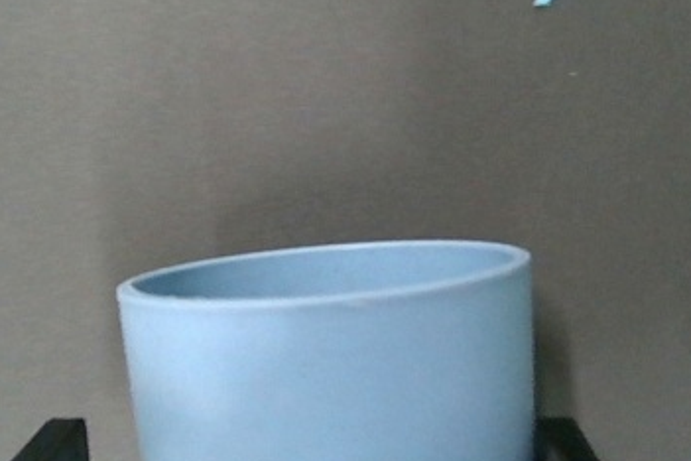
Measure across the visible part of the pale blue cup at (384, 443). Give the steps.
Real size ≈ 7.1 cm
Edges: (140, 443), (530, 443)
Size in the image = 530 - 140 = 390 px
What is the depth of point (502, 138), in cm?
19.3
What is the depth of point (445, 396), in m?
0.124
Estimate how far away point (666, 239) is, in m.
0.190
